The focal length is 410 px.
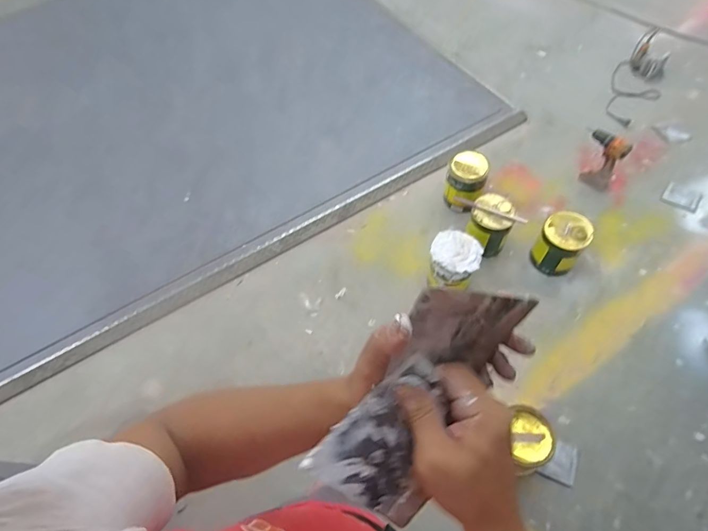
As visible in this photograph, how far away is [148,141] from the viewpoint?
208.0cm

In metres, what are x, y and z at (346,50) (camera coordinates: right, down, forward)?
(-0.048, -1.279, 2.442)

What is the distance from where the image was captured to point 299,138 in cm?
200.7

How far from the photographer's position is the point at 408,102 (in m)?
2.180

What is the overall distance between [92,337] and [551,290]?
5.905ft

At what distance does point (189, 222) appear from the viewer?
1842mm

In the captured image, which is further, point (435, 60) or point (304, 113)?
point (435, 60)

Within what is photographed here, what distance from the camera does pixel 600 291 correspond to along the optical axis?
62.46 inches

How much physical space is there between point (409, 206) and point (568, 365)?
0.890m

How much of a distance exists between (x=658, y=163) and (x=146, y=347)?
2404mm

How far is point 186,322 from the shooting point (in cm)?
164.0

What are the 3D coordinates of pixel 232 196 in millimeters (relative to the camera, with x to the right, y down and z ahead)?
(-541, -306, 1828)

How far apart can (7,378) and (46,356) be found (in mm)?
161

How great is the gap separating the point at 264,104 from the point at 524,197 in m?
1.354

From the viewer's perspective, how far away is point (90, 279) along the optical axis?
6.645 feet

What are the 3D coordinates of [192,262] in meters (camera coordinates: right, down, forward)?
(-0.677, -0.015, 1.723)

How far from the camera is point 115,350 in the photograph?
1.617m

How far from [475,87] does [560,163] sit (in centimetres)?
63.5

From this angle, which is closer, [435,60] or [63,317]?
[63,317]

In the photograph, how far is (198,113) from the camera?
6.934 feet

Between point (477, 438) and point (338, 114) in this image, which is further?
point (338, 114)

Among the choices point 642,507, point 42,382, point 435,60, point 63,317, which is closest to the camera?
point 642,507

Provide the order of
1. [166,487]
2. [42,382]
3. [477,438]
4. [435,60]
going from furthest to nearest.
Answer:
1. [435,60]
2. [42,382]
3. [166,487]
4. [477,438]
